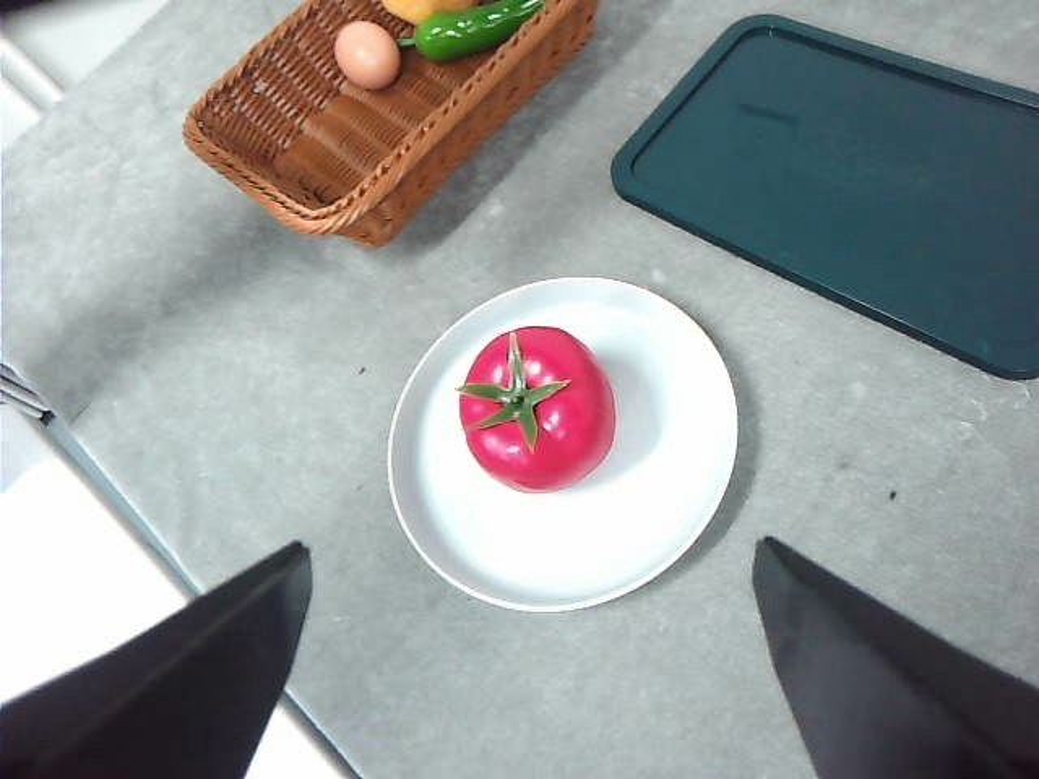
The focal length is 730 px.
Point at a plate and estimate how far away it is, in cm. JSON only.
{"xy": [668, 487], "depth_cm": 36.4}
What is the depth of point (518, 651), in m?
0.35
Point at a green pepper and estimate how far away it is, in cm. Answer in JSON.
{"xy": [471, 30], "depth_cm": 50.8}
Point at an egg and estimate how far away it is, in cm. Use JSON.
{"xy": [367, 52], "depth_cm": 52.0}
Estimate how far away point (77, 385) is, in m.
0.52
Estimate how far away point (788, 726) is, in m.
0.31
